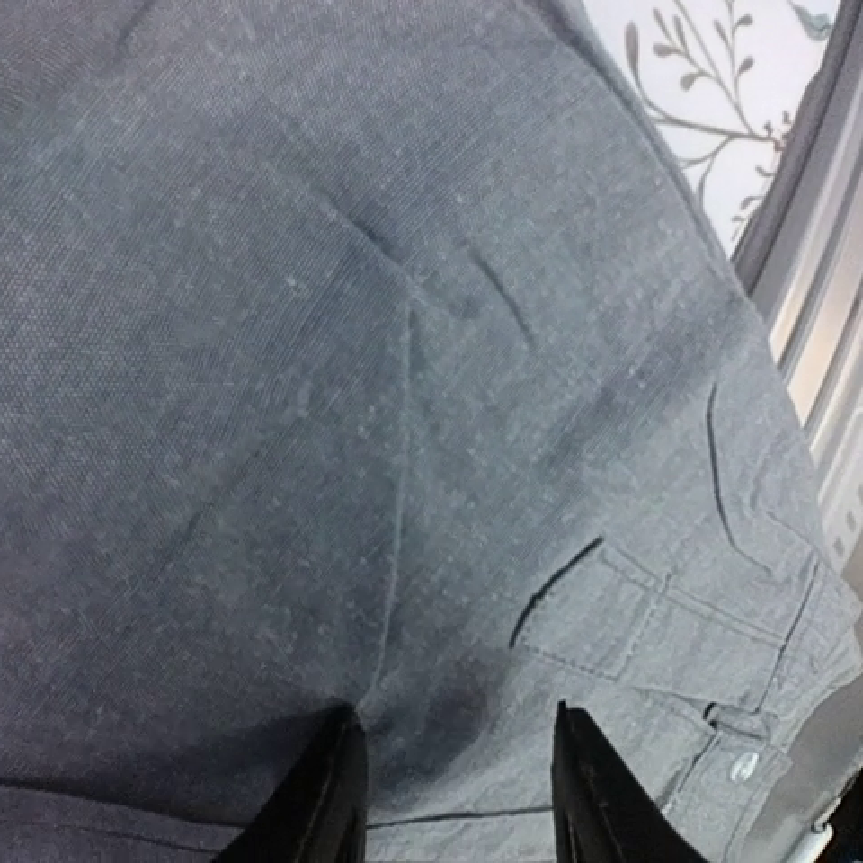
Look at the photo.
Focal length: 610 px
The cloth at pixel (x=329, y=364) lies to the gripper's left.
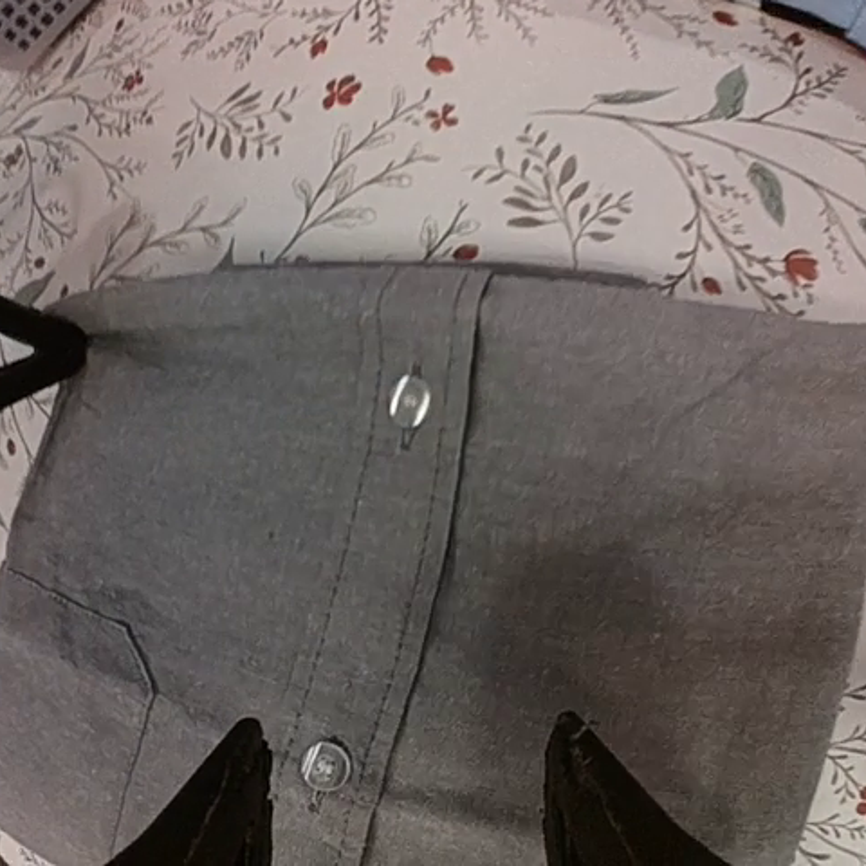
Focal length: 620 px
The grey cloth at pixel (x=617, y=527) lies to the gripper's right.
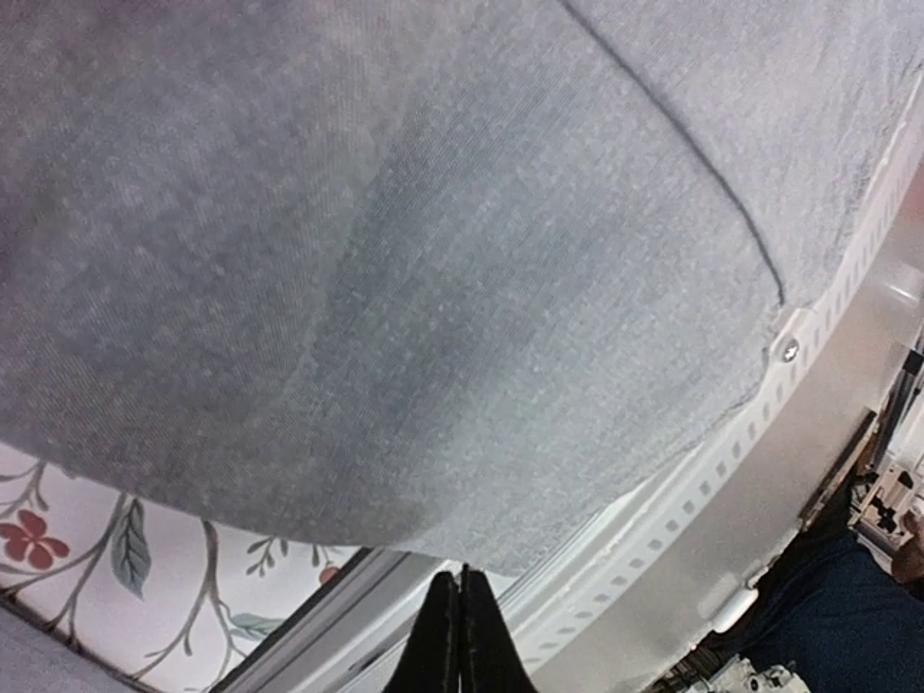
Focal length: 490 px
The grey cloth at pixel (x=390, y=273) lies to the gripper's left.
